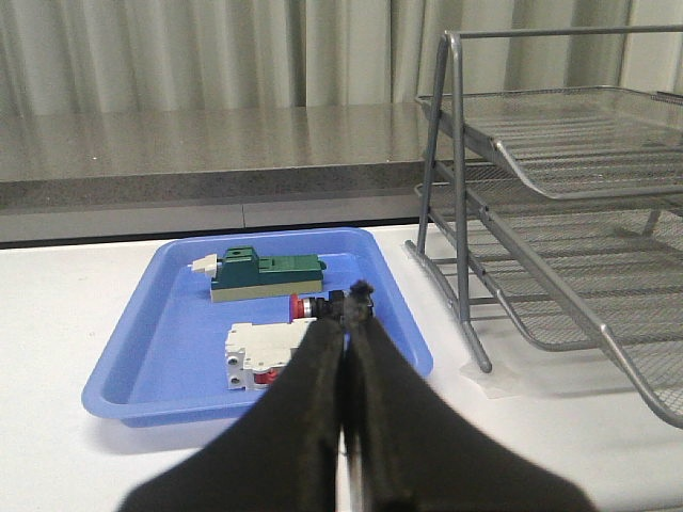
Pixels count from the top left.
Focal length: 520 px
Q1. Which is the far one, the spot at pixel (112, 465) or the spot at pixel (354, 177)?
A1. The spot at pixel (354, 177).

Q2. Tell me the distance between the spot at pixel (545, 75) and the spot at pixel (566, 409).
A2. About 1.162 meters.

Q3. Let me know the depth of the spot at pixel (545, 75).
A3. About 1.366 meters.

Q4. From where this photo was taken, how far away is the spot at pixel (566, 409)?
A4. About 0.401 meters.

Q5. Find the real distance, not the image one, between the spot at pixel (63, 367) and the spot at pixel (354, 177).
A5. About 0.430 meters.

